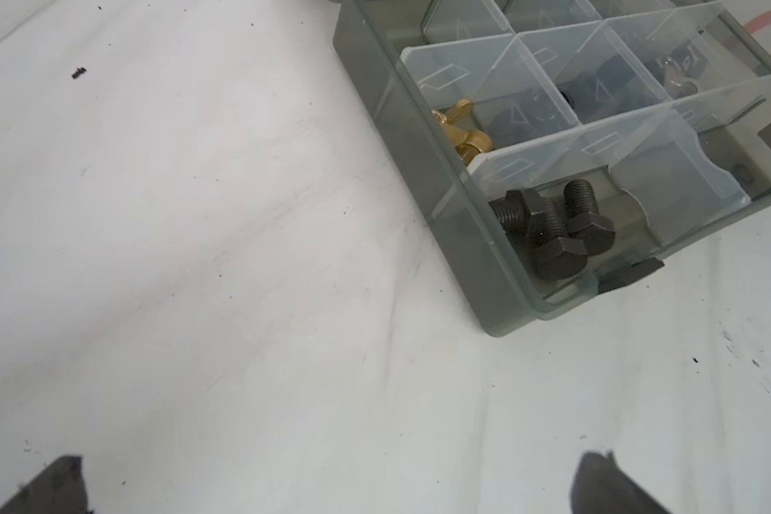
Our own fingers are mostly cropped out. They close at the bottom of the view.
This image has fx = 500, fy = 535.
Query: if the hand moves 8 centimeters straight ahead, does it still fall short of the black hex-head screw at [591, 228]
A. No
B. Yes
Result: B.
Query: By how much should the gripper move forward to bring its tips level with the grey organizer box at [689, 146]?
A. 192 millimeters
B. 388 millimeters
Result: A.
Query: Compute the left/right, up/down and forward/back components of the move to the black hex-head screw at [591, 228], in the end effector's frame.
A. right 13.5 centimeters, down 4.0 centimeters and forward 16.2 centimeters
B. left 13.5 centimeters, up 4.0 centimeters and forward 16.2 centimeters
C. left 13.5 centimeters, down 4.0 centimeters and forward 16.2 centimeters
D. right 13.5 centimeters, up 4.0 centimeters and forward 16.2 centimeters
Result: A.
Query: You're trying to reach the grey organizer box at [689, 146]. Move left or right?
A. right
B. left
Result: A.
